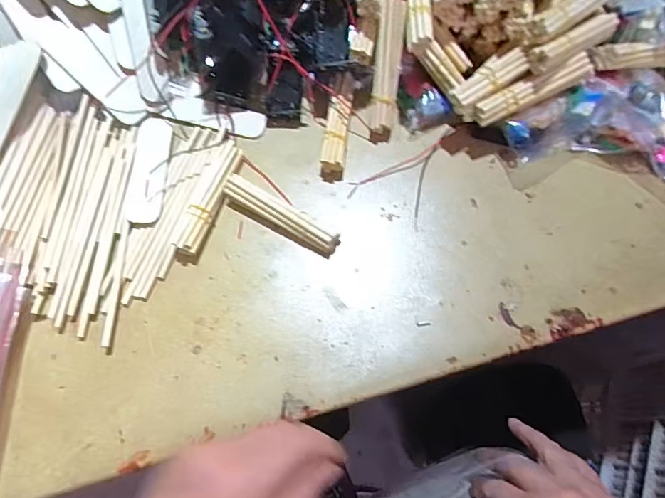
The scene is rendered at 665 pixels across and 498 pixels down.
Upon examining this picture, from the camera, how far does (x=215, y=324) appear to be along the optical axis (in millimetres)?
335

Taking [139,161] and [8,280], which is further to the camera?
[139,161]

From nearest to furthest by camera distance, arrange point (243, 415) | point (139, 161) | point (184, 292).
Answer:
point (243, 415)
point (184, 292)
point (139, 161)

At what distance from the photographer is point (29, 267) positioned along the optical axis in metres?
0.339

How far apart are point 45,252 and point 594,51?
0.482 metres

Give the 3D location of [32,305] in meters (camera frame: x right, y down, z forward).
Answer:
(-0.228, 0.043, 0.334)

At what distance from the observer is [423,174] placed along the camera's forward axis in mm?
380

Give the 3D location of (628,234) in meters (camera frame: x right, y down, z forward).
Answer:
(0.240, -0.012, 0.357)

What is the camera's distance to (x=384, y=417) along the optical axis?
3.064 ft

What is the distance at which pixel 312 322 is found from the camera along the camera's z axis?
33.5cm

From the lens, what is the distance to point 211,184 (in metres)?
0.363

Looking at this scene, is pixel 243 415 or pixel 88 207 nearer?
pixel 243 415

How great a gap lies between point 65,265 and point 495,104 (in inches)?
14.32

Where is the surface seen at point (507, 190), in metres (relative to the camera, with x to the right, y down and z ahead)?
(0.149, -0.050, 0.376)

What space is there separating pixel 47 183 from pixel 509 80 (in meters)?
0.388

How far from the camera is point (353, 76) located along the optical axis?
39.7cm

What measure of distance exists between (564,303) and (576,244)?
53 millimetres

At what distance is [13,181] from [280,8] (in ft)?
0.872

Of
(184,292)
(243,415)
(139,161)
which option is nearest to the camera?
(243,415)

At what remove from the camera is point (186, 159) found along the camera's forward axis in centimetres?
38.8

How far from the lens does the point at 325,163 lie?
369 mm

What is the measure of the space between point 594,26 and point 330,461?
0.395 meters

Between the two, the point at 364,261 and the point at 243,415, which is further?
the point at 364,261
